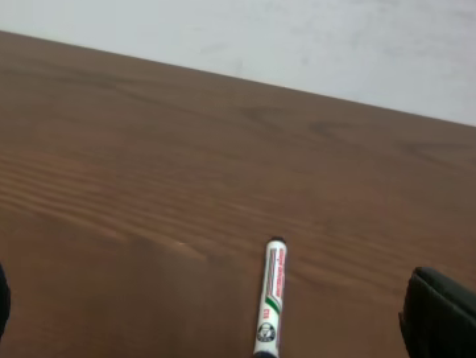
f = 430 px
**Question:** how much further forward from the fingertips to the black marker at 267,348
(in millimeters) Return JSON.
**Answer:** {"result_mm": 100}

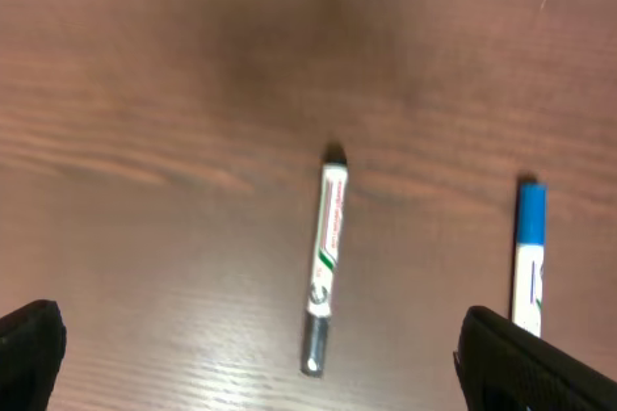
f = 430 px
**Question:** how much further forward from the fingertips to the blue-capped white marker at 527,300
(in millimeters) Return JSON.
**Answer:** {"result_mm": 131}

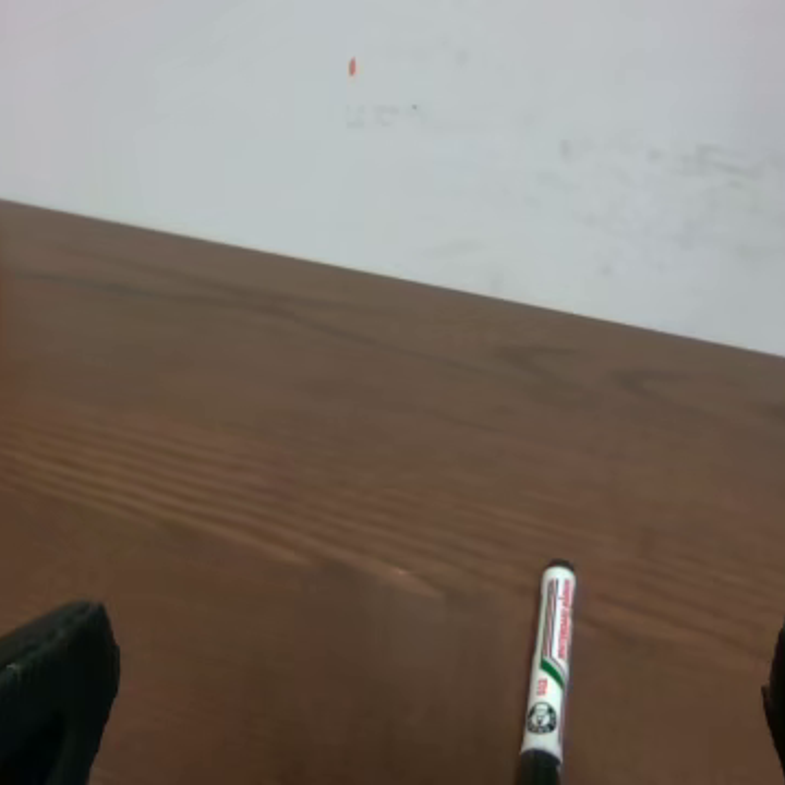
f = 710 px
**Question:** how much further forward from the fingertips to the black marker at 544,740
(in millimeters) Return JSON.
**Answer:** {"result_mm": 102}

